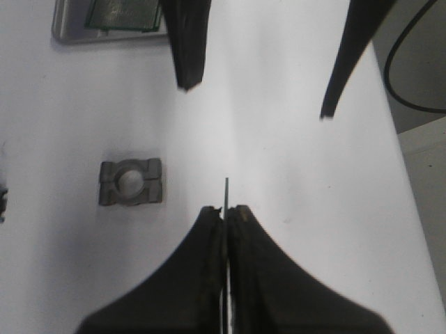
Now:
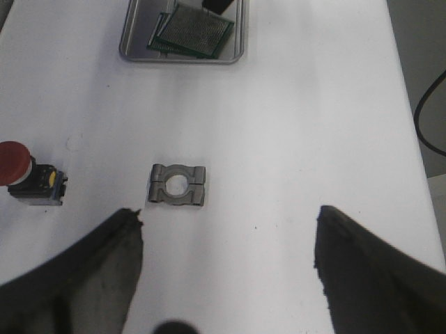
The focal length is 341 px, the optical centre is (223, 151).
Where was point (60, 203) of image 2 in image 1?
[1, 220]
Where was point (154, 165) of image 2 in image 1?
[102, 163]
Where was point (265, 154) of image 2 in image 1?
[227, 135]
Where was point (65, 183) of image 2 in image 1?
[5, 196]
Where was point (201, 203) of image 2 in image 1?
[158, 200]
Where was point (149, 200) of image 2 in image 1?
[100, 204]
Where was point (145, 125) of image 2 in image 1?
[88, 118]
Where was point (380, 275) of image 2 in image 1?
on the gripper
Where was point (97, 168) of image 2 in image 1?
[40, 174]
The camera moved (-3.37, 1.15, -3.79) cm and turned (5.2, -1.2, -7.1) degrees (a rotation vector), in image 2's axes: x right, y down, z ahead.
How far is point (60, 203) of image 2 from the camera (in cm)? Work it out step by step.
Match in image 1: (1, 220)
Lens distortion: small
Corrected for the turn = (1, 220) rotated by (-5.2, 1.2, 7.1) degrees = (-2, 224)
Parallax in x = -2 - 60 = -62 px
Pixels from centre = -2 - 223 = -225 px
Depth = (focal length * move right - pixels from centre * move ahead) / parallax = (341 * (-3.37) - (-225) * (-3.79)) / (-62) = (-1149.17 - 852.75) / (-62) = -2001.92 / (-62) = 32.3 cm
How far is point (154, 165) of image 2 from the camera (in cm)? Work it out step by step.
Match in image 1: (102, 163)
Lens distortion: small
Corrected for the turn = (102, 163) rotated by (-5.2, 1.2, 7.1) degrees = (107, 179)
Parallax in x = 107 - 154 = -47 px
Pixels from centre = 107 - 223 = -116 px
Depth = (focal length * move right - pixels from centre * move ahead) / parallax = (341 * (-3.37) - (-116) * (-3.79)) / (-47) = (-1149.17 - 439.64) / (-47) = -1588.81 / (-47) = 33.8 cm
